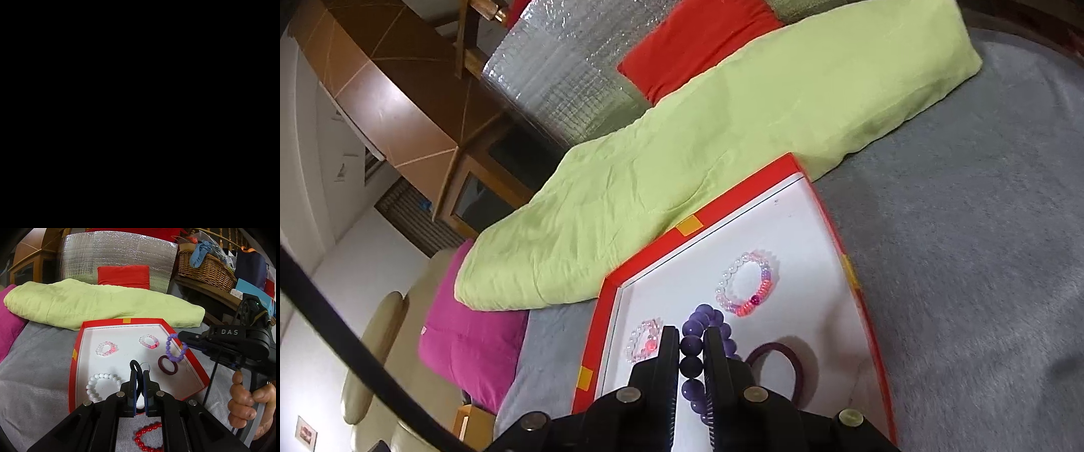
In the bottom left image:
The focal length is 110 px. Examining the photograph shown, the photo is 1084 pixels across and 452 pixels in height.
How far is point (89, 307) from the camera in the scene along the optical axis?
0.960 feet

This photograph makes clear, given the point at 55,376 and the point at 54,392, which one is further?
the point at 55,376

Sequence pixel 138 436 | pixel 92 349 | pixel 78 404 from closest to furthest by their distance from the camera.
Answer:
pixel 138 436 → pixel 78 404 → pixel 92 349

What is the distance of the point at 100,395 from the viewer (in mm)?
158

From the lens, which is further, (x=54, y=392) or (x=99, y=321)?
(x=99, y=321)

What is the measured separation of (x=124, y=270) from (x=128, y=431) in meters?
0.888

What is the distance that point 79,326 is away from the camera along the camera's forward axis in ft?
0.943

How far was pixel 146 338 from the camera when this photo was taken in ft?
0.976

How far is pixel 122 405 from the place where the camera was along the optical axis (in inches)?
2.84

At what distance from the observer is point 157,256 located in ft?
2.072

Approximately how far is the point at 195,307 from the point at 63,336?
1.755 feet

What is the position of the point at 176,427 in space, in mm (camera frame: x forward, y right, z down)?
(45, 23, 47)

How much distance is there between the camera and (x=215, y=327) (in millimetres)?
99

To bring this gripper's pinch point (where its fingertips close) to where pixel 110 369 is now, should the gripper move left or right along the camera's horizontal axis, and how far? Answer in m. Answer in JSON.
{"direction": "left", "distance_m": 0.054}

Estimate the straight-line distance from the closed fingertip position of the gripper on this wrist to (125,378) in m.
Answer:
0.072

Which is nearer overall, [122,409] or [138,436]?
[122,409]

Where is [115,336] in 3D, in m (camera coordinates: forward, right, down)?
(0.285, -0.059, -0.024)

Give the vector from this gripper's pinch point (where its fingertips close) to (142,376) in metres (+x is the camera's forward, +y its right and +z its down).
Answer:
(-0.013, 0.006, -0.001)

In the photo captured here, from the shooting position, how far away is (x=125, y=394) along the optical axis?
0.265 feet

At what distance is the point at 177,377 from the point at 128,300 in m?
0.293

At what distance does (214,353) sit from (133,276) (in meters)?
0.774

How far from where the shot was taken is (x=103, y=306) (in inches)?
12.18

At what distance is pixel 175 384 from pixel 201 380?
0.070 meters

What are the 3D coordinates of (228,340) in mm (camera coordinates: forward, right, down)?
(84, 99, -6)

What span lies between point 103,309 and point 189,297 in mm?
971

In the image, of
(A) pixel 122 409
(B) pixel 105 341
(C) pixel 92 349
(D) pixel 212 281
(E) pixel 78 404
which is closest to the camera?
(A) pixel 122 409

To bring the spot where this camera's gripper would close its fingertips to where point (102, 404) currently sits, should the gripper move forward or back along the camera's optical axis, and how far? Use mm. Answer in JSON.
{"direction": "back", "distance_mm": 59}
